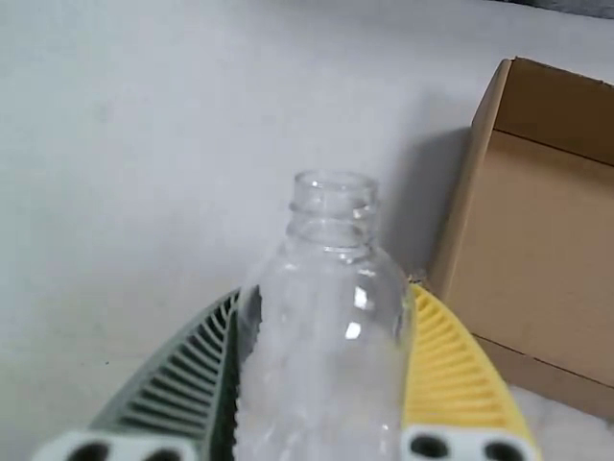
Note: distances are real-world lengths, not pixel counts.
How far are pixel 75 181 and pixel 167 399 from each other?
9.15 inches

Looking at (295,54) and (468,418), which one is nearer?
(468,418)

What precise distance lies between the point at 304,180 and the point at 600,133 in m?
0.188

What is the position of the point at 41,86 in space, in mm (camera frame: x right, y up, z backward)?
(-194, 108, -317)

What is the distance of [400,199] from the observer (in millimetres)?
259

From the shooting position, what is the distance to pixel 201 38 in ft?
1.098

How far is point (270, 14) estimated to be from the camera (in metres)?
0.345

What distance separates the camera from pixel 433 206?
0.258 m

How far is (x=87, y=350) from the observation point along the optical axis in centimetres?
22.2

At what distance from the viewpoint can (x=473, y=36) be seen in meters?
0.330

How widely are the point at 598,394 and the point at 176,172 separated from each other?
255 mm

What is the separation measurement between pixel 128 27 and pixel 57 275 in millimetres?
212

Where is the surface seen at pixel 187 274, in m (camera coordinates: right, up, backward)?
(-0.066, -0.022, -0.240)

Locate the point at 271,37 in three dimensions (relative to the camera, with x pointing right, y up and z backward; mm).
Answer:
(-28, 150, -332)

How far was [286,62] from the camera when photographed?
318 mm

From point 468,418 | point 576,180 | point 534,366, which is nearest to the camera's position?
point 468,418

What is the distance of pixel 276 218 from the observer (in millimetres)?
255

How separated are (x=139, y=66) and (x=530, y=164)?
0.282 m

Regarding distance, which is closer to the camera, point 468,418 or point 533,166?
point 468,418

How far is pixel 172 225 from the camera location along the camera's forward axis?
256 millimetres

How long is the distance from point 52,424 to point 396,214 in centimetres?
20.7

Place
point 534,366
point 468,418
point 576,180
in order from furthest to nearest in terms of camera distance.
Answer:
point 576,180, point 534,366, point 468,418
